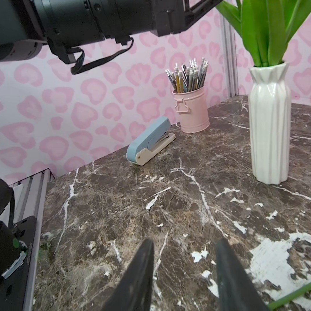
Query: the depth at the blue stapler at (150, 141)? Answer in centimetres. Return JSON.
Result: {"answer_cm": 48.6}
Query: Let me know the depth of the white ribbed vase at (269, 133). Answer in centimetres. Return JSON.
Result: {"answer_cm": 28.8}
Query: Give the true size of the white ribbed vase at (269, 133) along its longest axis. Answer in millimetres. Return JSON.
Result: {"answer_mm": 178}
